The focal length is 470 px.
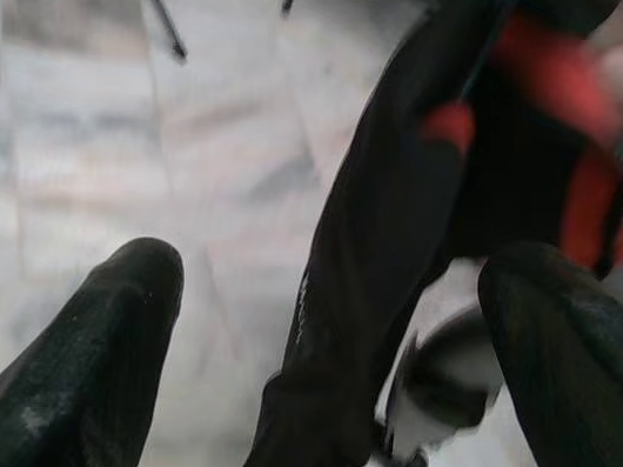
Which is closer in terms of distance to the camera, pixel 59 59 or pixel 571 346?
pixel 571 346

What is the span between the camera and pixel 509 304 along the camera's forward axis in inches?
3.47

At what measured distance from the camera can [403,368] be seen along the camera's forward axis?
0.481m

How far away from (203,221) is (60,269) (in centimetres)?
26.0

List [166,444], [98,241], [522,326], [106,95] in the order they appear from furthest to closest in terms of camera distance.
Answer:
[106,95], [98,241], [166,444], [522,326]

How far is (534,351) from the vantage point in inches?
3.14

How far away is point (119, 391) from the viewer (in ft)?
0.213

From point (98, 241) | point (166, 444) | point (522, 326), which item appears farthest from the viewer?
point (98, 241)

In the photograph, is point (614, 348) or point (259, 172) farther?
point (259, 172)

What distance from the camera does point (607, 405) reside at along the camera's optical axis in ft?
0.206

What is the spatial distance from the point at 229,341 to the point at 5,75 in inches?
27.94

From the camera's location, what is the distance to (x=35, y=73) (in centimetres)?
95.6

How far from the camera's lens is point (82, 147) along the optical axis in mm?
899

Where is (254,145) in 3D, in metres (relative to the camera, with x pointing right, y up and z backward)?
(-0.122, 0.186, -1.004)

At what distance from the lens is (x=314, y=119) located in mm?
1084

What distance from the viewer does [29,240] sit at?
799 mm

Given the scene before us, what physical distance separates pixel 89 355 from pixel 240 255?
82.0cm

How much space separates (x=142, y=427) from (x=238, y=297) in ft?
2.535

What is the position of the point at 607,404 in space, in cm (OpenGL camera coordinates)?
(3.9, -2.3, -6.3)

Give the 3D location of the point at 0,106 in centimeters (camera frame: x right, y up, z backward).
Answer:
(-60.7, 24.8, -90.1)

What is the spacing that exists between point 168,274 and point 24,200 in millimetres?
886

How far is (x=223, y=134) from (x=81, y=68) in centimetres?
33.4
